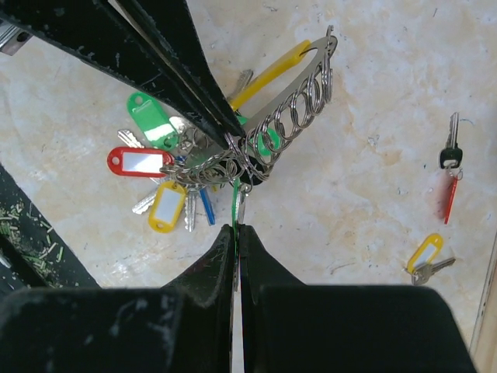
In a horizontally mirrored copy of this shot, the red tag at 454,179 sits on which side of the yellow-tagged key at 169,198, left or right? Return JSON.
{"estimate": "left"}

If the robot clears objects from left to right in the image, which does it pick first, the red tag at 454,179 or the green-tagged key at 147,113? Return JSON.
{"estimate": "the green-tagged key"}

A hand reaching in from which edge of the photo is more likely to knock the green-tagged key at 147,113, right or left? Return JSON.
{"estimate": "left"}

